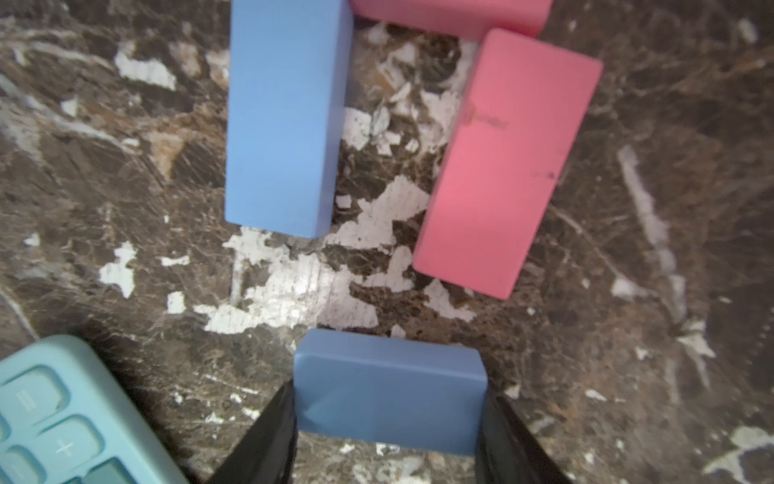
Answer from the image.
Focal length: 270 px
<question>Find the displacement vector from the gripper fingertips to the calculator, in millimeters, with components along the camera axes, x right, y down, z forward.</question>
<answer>[-120, 20, 10]</answer>
